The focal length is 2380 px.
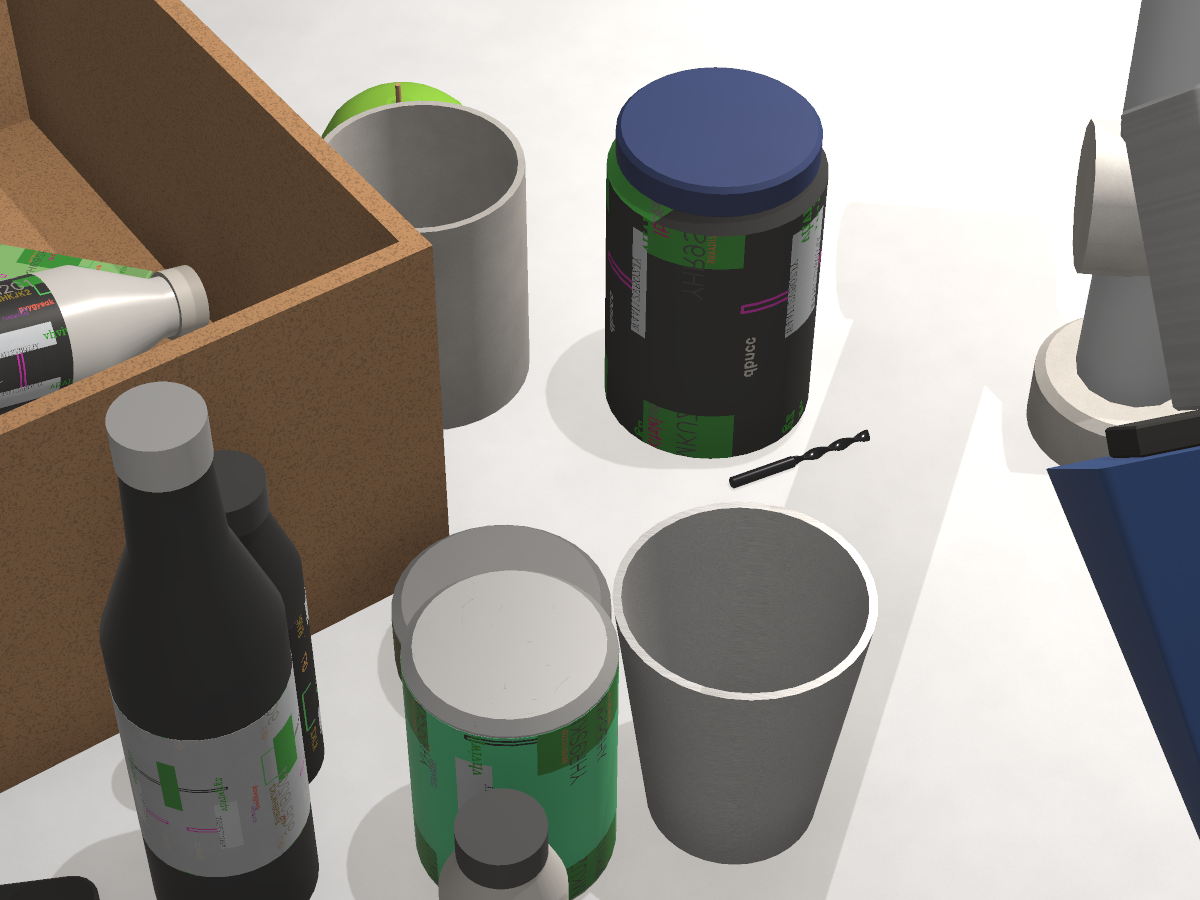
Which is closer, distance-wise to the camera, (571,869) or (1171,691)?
(1171,691)

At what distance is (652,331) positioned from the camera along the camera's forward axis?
0.971 meters

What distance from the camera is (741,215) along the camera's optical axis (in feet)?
3.030

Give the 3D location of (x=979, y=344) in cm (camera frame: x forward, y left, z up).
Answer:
(107.3, -17.1, 4.8)

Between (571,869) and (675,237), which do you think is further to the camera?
(675,237)

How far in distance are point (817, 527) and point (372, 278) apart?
0.594ft

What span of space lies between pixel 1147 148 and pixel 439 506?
52.2 centimetres

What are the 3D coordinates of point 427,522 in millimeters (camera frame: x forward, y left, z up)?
(950, 69, -29)

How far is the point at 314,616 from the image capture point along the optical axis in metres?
0.942

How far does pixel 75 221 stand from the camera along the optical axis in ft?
3.697

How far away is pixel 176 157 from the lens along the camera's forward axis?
3.357 feet

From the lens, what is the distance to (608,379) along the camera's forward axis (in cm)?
102.5

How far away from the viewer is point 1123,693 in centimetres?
92.9

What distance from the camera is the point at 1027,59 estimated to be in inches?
48.38

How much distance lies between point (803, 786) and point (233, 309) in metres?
0.358

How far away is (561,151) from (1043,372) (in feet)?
0.941

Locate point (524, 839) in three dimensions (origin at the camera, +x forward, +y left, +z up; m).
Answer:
(0.751, 0.024, -0.123)

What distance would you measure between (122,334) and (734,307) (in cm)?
25.2

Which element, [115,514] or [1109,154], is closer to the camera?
[115,514]

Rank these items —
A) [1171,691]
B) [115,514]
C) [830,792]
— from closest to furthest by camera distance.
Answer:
[1171,691] → [115,514] → [830,792]

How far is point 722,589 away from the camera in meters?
0.868

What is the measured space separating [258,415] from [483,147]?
0.706 feet

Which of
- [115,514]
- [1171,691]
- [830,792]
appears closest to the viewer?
[1171,691]
